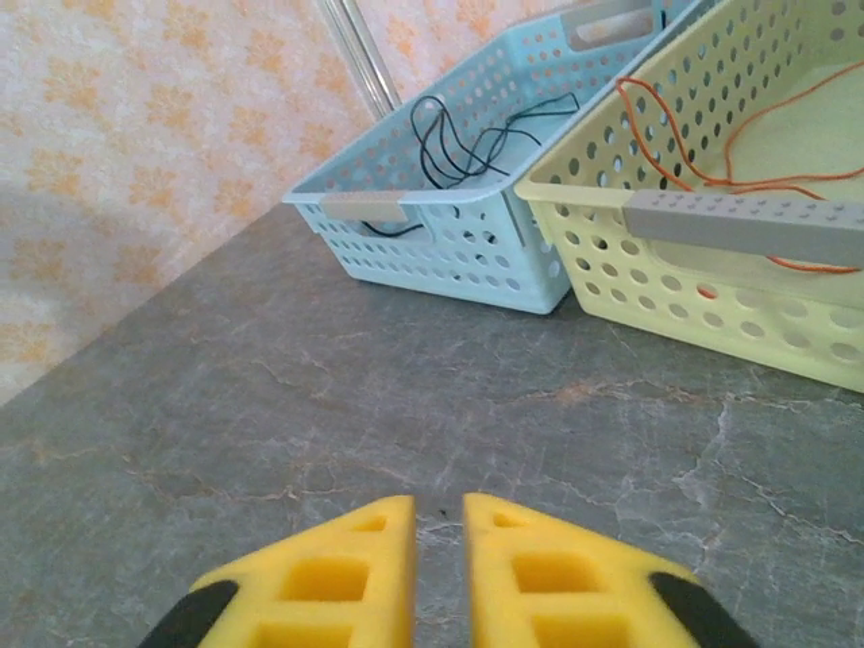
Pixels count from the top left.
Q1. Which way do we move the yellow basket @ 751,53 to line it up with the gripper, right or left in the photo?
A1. left

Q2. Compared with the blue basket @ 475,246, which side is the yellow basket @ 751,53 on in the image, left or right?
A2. right

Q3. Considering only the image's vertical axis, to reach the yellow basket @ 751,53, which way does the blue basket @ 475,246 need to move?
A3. up

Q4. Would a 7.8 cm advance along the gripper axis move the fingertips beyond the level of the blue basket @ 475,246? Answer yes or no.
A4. no

